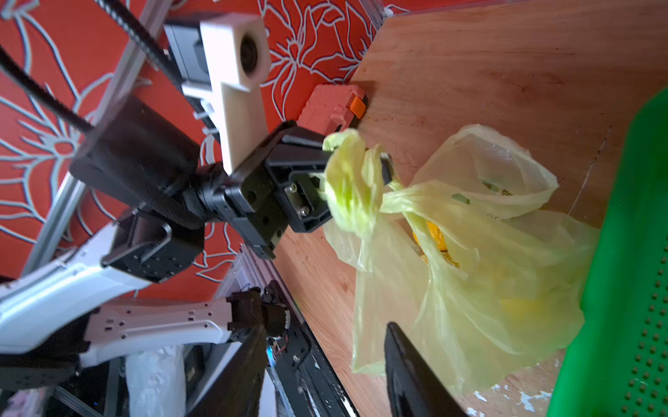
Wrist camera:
lateral move to align with the green perforated basket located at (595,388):
Right: 22.1 centimeters
camera-to-green perforated basket distance:
19.3 centimeters
